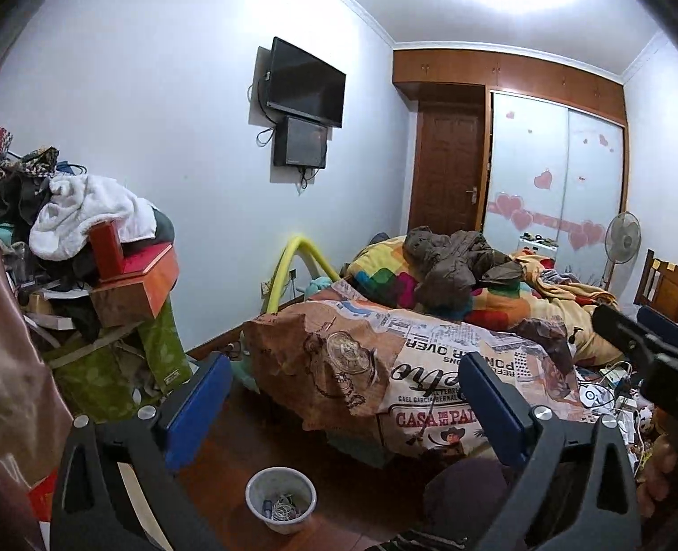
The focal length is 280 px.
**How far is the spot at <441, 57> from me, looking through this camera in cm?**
About 199.3 centimetres.

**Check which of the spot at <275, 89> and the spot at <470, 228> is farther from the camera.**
The spot at <470, 228>.

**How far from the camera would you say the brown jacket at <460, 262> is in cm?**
About 93.5 centimetres.

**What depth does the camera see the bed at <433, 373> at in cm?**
About 62.5 centimetres.

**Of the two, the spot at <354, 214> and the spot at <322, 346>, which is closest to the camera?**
The spot at <322, 346>.

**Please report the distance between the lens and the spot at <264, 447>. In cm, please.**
About 84.5 centimetres.

